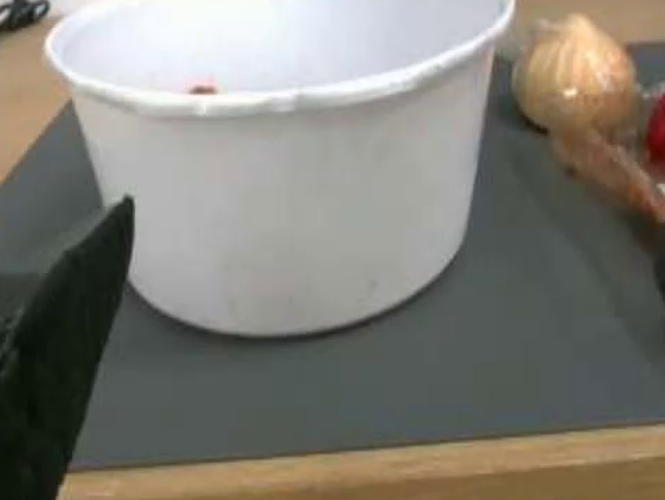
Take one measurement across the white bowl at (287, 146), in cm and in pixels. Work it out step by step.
Actual size: about 17.3 cm
Endpoints: (94, 166), (480, 128)
Apparent size = sqrt((480 - 94)^2 + (166 - 128)^2) = 388 px
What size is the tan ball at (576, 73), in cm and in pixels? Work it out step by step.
Actual size: about 7.7 cm
Endpoints: (516, 66), (635, 80)
Apparent size = sqrt((635 - 516)^2 + (80 - 66)^2) = 120 px
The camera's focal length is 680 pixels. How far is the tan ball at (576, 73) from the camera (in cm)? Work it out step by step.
Distance from the camera = focal length * actual size / apparent size = 680 * 7.7 / 120 = 43.6 cm
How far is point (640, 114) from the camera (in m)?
0.432
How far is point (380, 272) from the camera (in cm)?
29.9
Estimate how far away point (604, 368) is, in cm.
27.4
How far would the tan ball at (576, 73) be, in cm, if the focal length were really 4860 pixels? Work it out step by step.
Distance from the camera = focal length * actual size / apparent size = 4860 * 7.7 / 120 = 311.9 cm
